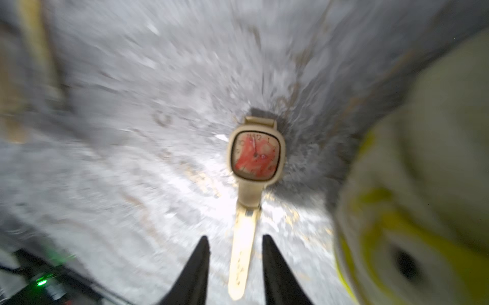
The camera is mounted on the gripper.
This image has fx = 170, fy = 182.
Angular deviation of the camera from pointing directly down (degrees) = 25
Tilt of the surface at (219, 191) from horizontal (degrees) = 0
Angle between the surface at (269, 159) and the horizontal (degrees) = 11
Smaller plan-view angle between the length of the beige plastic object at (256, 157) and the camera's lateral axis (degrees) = 87
